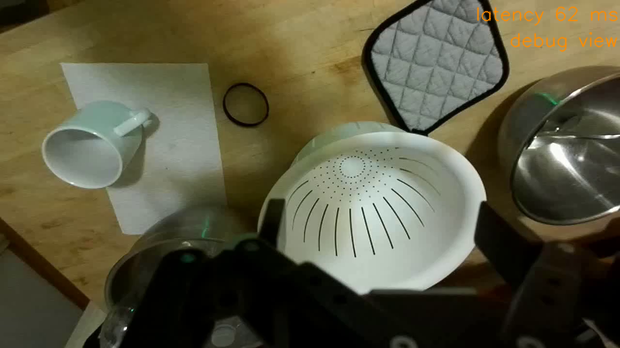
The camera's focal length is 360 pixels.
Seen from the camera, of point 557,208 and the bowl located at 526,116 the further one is point 557,208.
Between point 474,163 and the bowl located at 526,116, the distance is 0.147m.
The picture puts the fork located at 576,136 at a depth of 0.505m.
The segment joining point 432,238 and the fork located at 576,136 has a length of 0.254m.
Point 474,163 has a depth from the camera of 0.565m.
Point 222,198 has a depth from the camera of 0.563m.
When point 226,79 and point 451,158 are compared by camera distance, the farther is point 226,79.
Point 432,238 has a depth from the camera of 0.490m.
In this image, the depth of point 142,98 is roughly 0.464m.
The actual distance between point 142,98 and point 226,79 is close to 0.114m.
